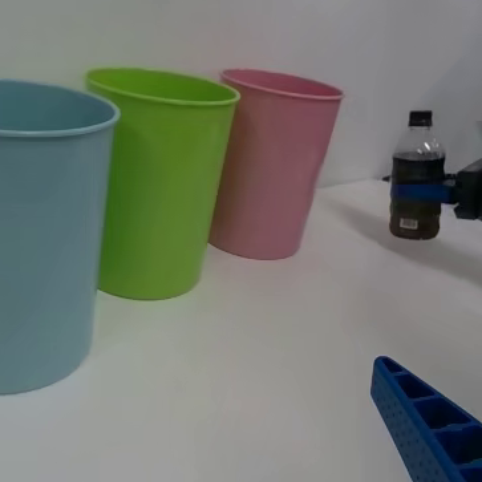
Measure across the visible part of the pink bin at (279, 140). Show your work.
True size: about 24.2 cm
Edges: (269, 258), (283, 74)
Size in pixels = sqrt((283 - 269)^2 + (258 - 74)^2) = 185 px
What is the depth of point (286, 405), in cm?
42.0
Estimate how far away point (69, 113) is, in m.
0.451
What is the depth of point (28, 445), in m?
0.354
